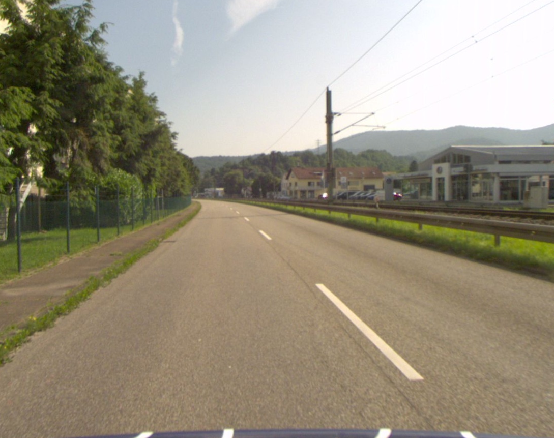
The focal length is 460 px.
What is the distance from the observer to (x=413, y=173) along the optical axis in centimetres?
6347

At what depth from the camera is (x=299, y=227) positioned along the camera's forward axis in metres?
21.2

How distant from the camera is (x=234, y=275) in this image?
944 centimetres

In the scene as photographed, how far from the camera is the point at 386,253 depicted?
12183 mm

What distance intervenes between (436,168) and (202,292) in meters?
55.5

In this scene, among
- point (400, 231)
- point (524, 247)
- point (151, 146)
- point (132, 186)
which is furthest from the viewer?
point (151, 146)

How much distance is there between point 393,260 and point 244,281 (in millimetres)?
3942

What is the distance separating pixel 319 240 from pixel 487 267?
21.6 feet

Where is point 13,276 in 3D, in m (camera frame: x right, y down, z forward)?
(-5.14, 1.11, 8.52)

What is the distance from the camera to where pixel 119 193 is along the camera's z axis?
1939 centimetres

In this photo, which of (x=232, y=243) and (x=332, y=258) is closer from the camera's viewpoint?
(x=332, y=258)

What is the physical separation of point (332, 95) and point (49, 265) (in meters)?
29.6

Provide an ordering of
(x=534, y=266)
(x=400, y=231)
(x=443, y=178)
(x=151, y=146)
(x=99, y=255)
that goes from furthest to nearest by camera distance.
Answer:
(x=443, y=178)
(x=151, y=146)
(x=400, y=231)
(x=99, y=255)
(x=534, y=266)

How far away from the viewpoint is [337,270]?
9.93 metres

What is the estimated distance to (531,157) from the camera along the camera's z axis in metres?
50.8

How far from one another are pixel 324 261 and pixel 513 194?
152 ft

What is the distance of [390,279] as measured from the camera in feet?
28.4

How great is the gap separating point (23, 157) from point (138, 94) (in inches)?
768

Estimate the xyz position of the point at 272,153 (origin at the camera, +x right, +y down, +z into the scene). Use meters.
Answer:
(-1.06, -9.27, 65.43)

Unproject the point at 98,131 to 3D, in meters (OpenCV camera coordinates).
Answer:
(-6.24, -3.04, 15.37)

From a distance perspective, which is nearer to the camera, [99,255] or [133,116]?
[99,255]

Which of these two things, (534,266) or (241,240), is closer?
(534,266)

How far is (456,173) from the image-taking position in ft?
182
